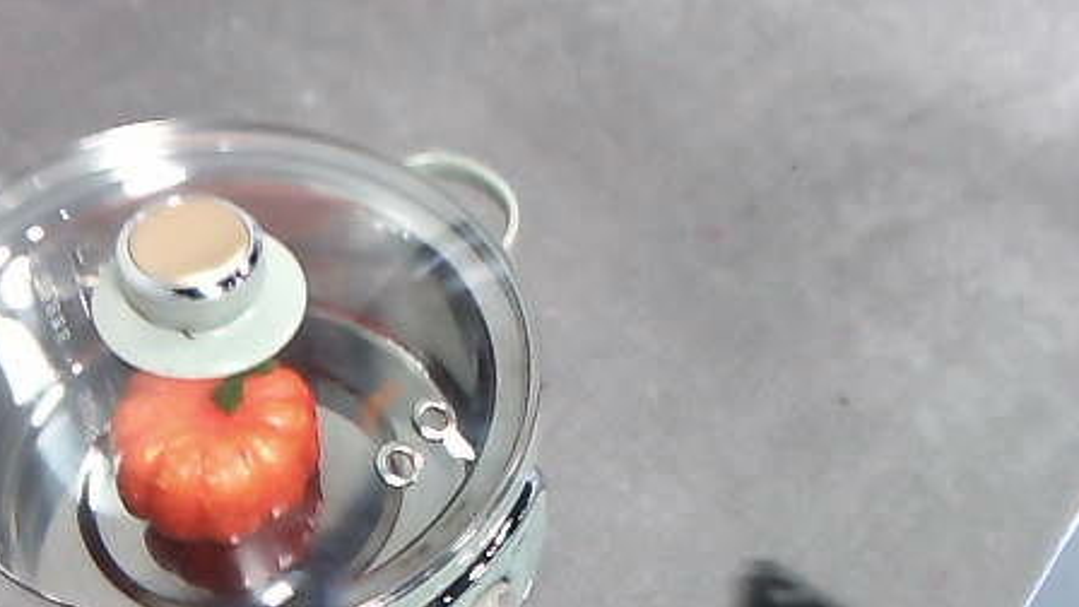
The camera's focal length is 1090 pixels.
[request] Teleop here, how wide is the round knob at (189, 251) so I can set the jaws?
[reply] 4.6 cm
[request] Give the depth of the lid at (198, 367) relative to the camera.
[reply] 36.9 cm
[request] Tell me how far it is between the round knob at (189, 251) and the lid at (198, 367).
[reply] 3.9 cm
